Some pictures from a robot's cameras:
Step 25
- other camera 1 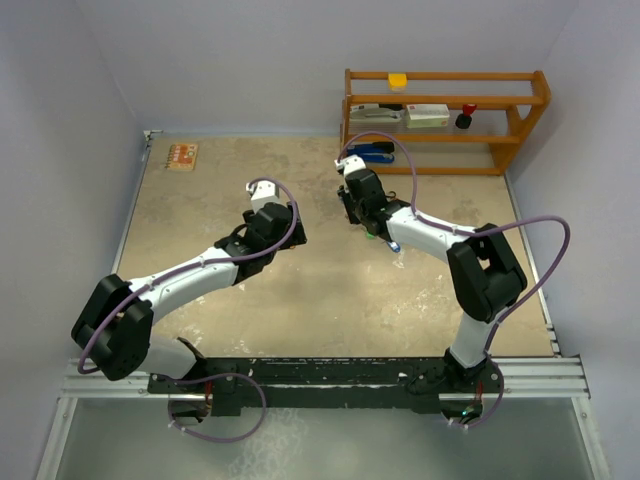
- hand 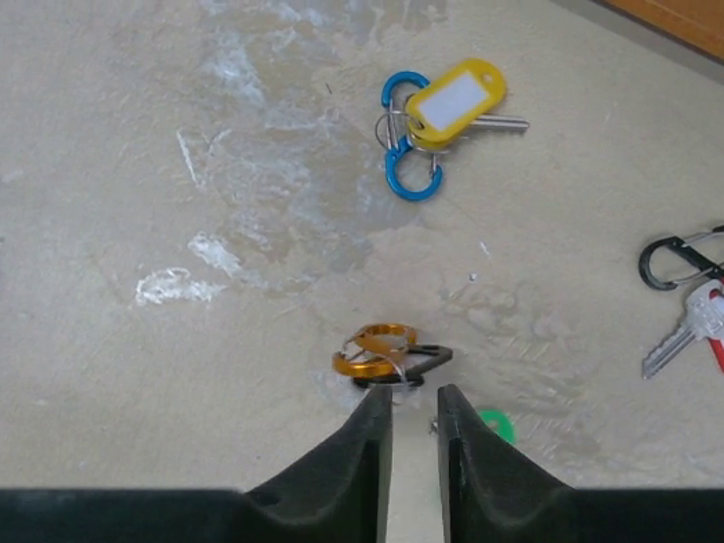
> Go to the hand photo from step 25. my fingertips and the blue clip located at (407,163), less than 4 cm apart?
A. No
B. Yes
A. No
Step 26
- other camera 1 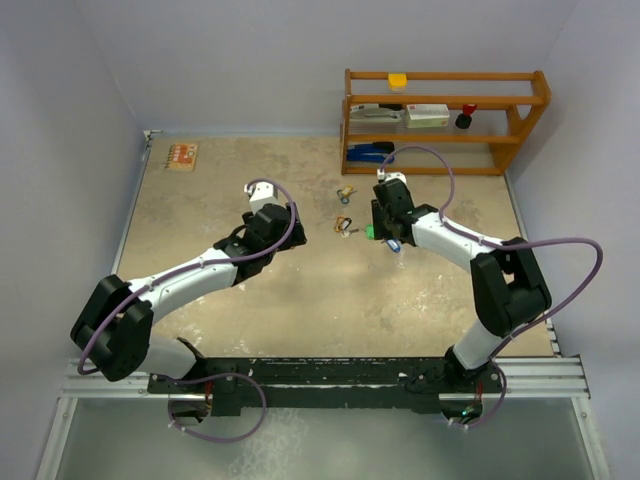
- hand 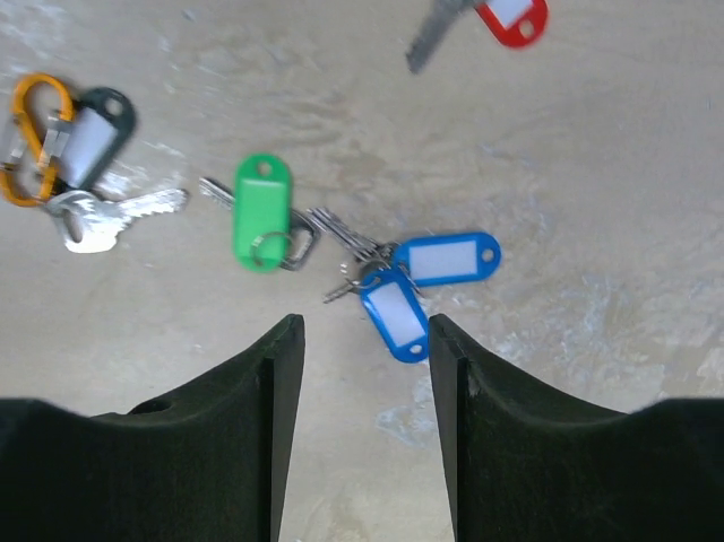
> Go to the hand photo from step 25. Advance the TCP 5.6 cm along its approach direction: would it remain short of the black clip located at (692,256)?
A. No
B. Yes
B. Yes
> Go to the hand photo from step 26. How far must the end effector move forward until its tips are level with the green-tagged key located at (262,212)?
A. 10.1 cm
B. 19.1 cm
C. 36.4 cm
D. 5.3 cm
D. 5.3 cm
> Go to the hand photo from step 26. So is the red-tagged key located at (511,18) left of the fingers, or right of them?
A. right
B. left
A. right
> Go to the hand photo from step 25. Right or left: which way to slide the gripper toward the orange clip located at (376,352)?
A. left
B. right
A. left
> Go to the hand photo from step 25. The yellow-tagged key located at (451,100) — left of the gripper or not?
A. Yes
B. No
B. No
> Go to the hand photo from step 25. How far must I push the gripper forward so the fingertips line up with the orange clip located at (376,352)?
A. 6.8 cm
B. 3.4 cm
B. 3.4 cm
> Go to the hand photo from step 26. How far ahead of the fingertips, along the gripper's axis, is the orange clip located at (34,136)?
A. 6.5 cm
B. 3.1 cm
A. 6.5 cm
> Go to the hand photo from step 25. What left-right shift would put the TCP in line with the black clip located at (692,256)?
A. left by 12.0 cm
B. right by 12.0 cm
B. right by 12.0 cm
